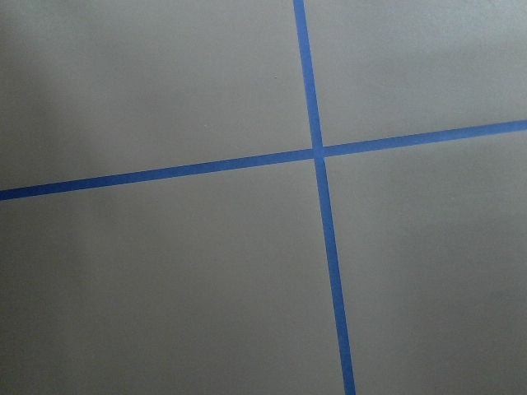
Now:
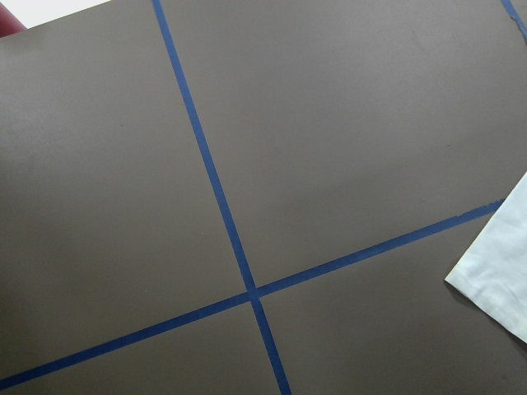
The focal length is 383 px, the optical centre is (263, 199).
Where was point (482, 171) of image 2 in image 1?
out of view
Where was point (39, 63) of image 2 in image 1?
out of view
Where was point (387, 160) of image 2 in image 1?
[502, 37]
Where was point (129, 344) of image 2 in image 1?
[182, 175]
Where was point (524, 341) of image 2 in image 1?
out of view
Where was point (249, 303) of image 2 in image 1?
[312, 160]
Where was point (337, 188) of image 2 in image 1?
[437, 57]
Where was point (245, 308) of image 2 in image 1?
[307, 164]
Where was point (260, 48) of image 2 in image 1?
out of view
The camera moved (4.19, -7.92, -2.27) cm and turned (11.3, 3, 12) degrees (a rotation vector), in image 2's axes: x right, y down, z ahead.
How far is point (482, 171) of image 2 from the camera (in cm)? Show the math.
Match in image 1: out of view, so can't triangulate
Depth ≈ 41.8 cm
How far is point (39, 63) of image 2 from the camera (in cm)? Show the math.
Match in image 1: out of view, so can't triangulate
Depth ≈ 46.7 cm
